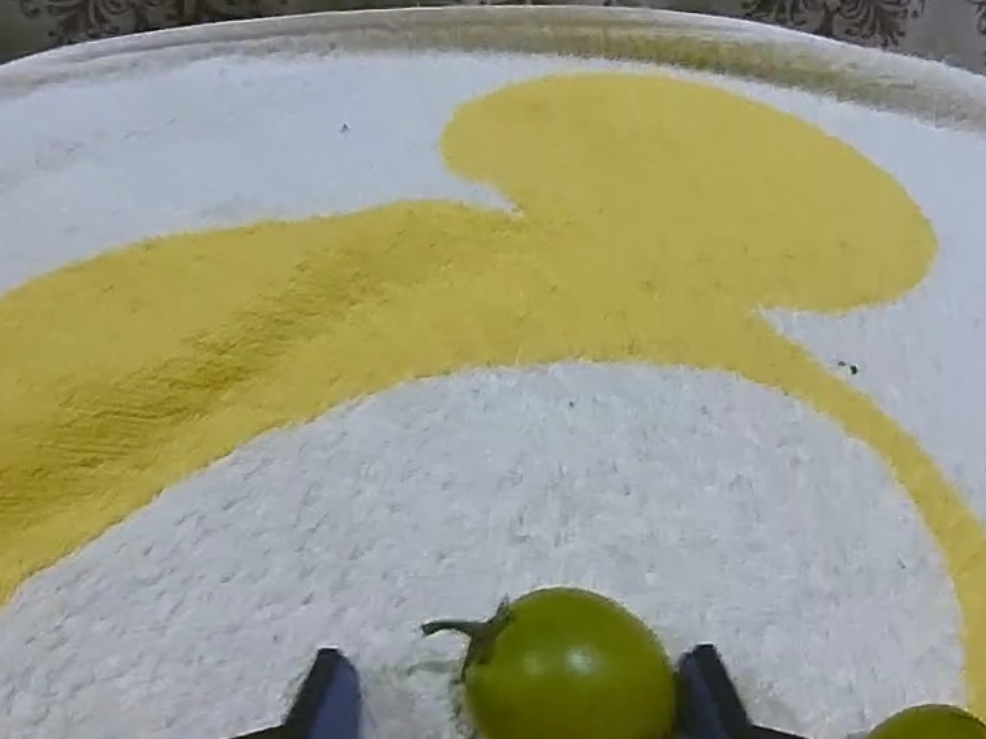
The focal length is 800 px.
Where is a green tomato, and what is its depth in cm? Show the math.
Pixel: (564, 681)
Endpoints: (473, 723), (649, 631)
Size in pixels = √((649 - 473)² + (723 - 631)²) = 199 px
True size ≈ 2.9 cm
Distance from the camera = focal length · true size / size in pixels = 800 · 2.9 / 199 = 11.7 cm
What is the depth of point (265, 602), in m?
0.131
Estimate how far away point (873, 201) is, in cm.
23.1
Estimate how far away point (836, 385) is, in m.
0.173
